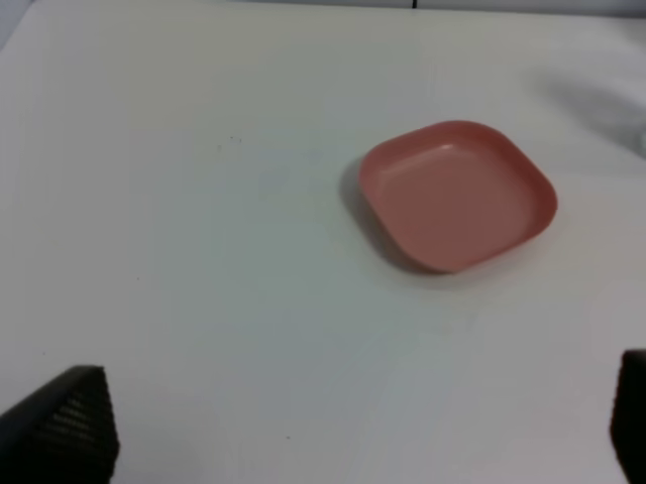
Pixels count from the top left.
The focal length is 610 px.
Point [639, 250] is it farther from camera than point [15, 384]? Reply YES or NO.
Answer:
YES.
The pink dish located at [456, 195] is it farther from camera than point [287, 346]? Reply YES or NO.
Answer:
YES.
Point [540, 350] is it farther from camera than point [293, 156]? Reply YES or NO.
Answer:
NO.
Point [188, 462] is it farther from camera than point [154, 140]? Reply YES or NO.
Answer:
NO.
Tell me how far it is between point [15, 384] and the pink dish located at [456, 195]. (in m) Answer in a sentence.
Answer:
A straight line from point [15, 384] to the pink dish located at [456, 195] would be 0.33 m long.
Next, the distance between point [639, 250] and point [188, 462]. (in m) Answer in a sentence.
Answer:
A string stretched from point [639, 250] to point [188, 462] would measure 0.34 m.
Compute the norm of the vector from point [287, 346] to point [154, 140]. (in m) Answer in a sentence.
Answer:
Point [287, 346] and point [154, 140] sit about 0.23 m from each other.
